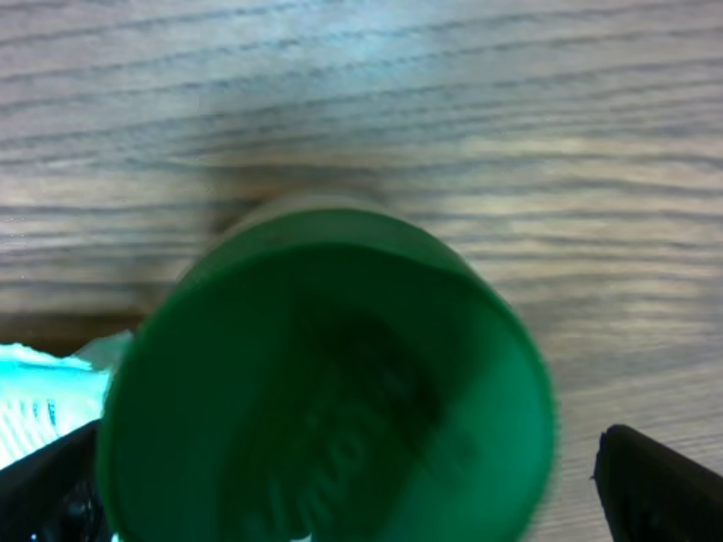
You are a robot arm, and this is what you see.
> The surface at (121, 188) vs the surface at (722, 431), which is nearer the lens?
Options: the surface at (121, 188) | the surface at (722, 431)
the surface at (121, 188)
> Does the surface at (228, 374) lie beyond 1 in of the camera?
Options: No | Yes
Yes
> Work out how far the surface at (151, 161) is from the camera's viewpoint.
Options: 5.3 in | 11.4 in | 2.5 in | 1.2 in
5.3 in
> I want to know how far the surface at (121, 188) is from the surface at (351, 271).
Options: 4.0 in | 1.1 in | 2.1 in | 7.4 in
4.0 in
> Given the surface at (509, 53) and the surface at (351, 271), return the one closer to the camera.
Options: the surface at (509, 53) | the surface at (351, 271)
the surface at (351, 271)
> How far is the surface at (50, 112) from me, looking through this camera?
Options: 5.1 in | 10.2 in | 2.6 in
5.1 in
